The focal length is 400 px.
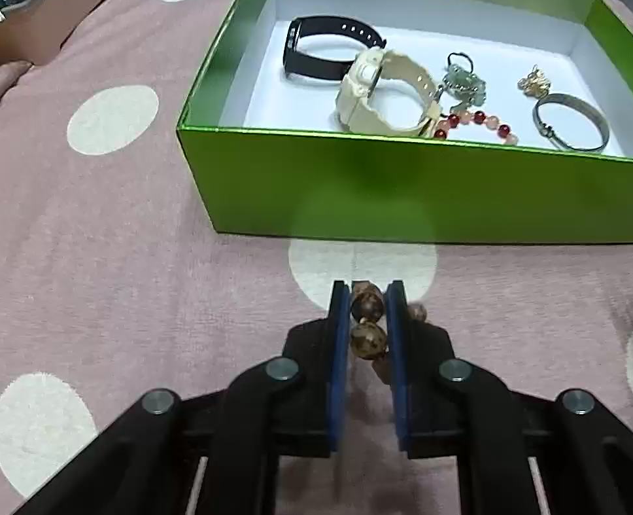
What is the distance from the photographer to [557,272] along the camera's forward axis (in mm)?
188

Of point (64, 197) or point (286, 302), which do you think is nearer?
point (286, 302)

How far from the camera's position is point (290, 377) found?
83 millimetres

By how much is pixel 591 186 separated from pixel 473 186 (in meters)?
0.058

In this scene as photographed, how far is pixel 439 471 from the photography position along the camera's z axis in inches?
5.80

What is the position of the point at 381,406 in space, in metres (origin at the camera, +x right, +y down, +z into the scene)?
(0.026, 0.064, 0.162)

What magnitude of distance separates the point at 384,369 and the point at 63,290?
0.552 feet

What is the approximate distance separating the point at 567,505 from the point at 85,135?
0.977ft

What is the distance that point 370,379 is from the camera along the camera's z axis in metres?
0.168

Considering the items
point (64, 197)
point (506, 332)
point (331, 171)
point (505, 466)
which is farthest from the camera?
point (64, 197)

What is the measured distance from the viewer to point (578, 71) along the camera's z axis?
26.8cm

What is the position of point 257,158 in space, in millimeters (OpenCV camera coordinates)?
(-23, -36, 146)

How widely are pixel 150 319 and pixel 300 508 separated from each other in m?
0.107

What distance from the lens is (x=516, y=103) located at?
0.807 feet

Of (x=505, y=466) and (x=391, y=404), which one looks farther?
(x=391, y=404)

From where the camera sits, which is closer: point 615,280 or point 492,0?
point 615,280

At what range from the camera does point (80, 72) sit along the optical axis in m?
0.267

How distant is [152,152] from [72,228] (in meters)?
0.068

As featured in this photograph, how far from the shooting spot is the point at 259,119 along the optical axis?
0.235 metres

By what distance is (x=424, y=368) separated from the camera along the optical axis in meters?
0.085

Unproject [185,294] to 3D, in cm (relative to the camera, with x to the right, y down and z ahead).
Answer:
(-6.3, 1.9, 18.5)

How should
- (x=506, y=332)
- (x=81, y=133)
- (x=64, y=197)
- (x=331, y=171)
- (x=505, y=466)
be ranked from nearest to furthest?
(x=505, y=466) < (x=331, y=171) < (x=506, y=332) < (x=64, y=197) < (x=81, y=133)

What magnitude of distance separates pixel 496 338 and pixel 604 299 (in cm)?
7.3
